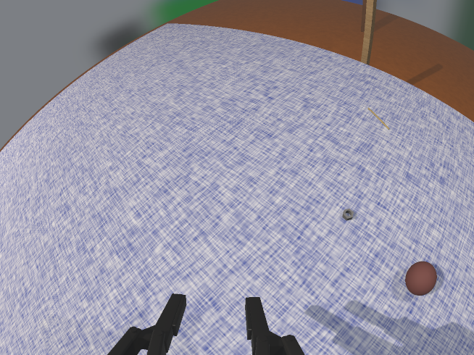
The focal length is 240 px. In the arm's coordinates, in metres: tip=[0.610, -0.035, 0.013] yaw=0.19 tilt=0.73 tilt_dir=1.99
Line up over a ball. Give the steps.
Ball: pixel (420, 278)
Going straight down, the gripper lands at: (238, 311)
Error right in the picture ≈ 0.204 m
Error up in the picture ≈ 0.010 m
Picture right, in the arm's axes = (cos(yaw), sin(yaw)) = (cos(0.19), sin(0.19)) = (0.982, 0.189)
Picture up, in the arm's axes = (-sin(yaw), cos(yaw)) = (-0.189, 0.982)
Move = error right · picture right + error up · picture up = 0.204 · (0.982, 0.189) + 0.010 · (-0.189, 0.982) = (0.198, 0.048) m
Goal = tip + move = (0.610, -0.035) + (0.198, 0.048) = (0.808, 0.013) m
Distance to move = √(0.198² + 0.048²) = 0.204 m
Lined up already (within 0.02 m)? 0.204 ≥ 0.02, so no
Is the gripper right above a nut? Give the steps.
Nut: pixel (349, 212)
Going straight down, the gripper lands at: (238, 311)
Error right in the picture ≈ 0.144 m
Error up in the picture ≈ 0.114 m
Picture right, in the arm's axes = (cos(yaw), sin(yaw)) = (cos(0.19), sin(0.19)) = (0.982, 0.189)
Picture up, in the arm's axes = (-sin(yaw), cos(yaw)) = (-0.189, 0.982)
Move = error right · picture right + error up · picture up = 0.144 · (0.982, 0.189) + 0.114 · (-0.189, 0.982) = (0.120, 0.139) m
Goal = tip + move = (0.610, -0.035) + (0.120, 0.139) = (0.730, 0.104) m
Distance to move = √(0.120² + 0.139²) = 0.184 m
Lined up (within 0.02 m)? 0.184 ≥ 0.02, so no
